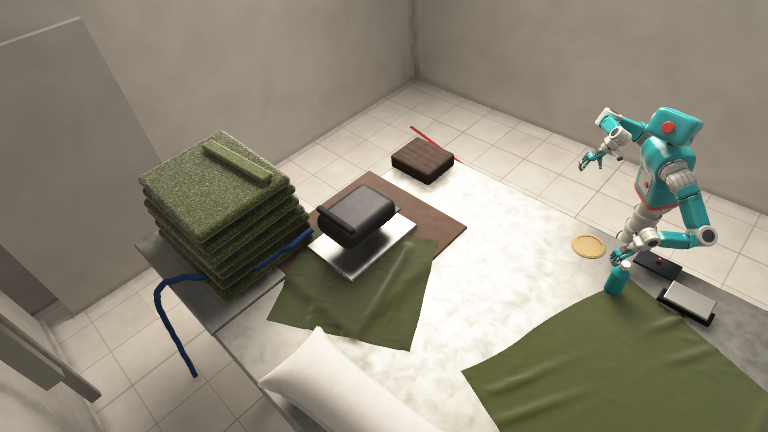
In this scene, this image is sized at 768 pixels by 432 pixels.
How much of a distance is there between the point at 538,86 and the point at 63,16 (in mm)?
3171

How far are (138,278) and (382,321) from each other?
2078 millimetres

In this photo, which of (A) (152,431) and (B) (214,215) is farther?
(A) (152,431)

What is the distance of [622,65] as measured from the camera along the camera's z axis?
3045 millimetres

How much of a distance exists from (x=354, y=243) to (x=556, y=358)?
0.852 meters

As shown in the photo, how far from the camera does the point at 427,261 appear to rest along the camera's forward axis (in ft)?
6.184

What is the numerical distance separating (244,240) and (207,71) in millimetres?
1714

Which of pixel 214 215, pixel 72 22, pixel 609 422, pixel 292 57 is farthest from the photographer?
pixel 292 57

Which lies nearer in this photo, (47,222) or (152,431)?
(152,431)

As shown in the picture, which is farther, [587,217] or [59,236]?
[587,217]

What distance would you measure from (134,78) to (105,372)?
1.707 metres

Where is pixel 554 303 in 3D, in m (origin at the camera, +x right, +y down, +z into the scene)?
(0.658, 0.338, 1.718)

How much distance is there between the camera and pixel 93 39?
7.850 feet

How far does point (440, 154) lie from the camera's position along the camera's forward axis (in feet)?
7.502

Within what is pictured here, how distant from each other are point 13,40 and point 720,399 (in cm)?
312.2

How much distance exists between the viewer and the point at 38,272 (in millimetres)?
2527

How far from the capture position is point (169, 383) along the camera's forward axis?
2.447 m

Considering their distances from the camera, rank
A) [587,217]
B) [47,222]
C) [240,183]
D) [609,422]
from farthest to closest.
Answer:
[587,217] → [47,222] → [240,183] → [609,422]

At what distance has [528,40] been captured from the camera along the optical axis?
3430mm

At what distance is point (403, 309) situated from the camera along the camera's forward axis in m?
1.750

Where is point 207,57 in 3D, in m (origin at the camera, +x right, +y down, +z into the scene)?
(-1.147, -1.030, 2.890)

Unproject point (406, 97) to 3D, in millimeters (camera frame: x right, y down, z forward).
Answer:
(218, -1150, 4319)

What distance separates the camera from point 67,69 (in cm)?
218.5
